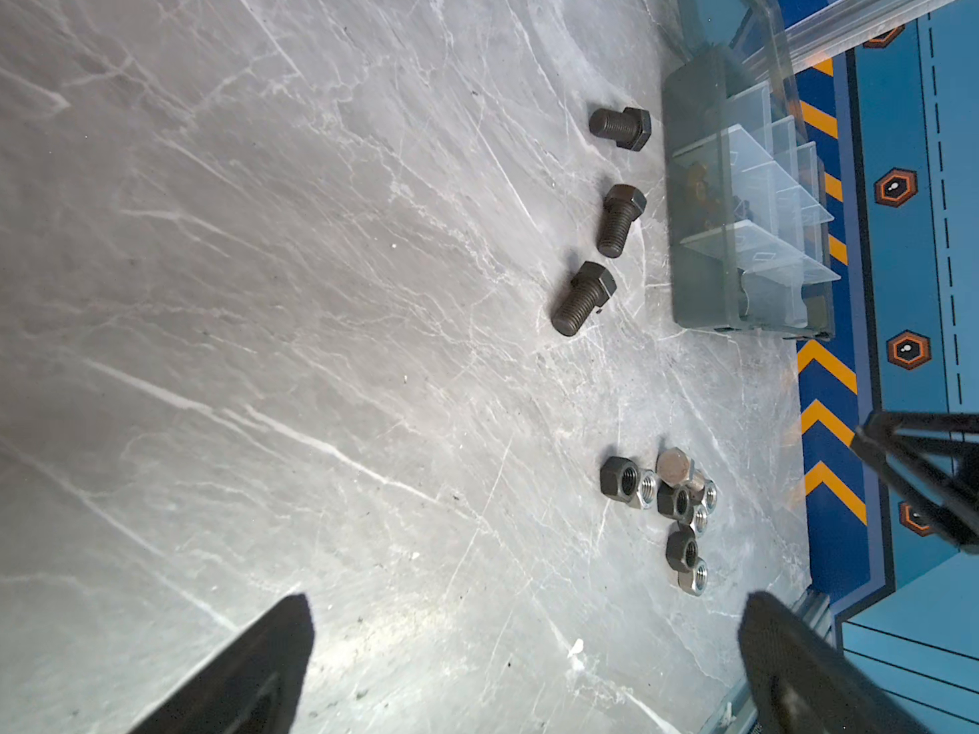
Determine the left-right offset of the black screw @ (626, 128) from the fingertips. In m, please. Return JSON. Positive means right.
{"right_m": 0.067}
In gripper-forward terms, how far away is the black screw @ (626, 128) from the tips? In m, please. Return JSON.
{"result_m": 0.264}
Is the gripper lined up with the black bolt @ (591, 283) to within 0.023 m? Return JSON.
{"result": false}
